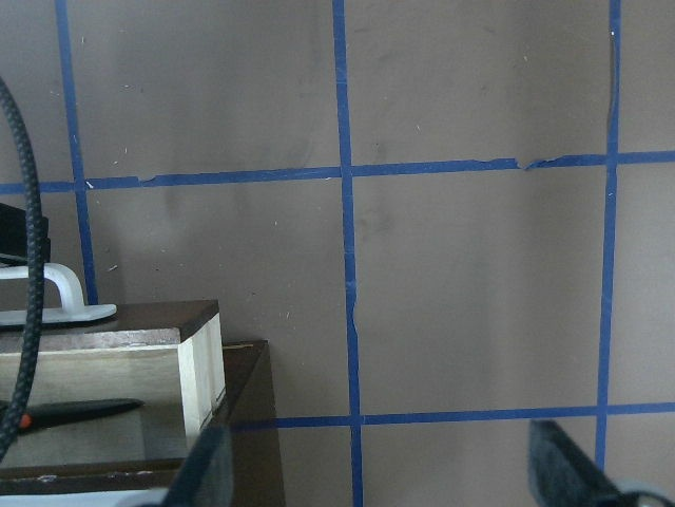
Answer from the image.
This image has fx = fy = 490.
pixel (87, 240) depth from viewpoint:
46 centimeters
sensor-to-pixel (483, 315) distance:
46 centimeters
pixel (458, 327) depth (from camera):
46 centimeters
camera range to pixel (534, 274):
45 centimeters
